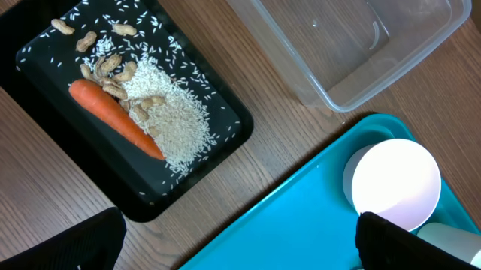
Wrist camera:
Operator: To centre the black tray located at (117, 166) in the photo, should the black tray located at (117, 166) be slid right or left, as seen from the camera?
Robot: Right
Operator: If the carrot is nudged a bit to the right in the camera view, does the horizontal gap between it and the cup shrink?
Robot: Yes
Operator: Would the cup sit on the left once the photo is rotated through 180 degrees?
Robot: Yes
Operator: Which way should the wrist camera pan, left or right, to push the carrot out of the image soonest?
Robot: Right
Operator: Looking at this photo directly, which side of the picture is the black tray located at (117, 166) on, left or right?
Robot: Left
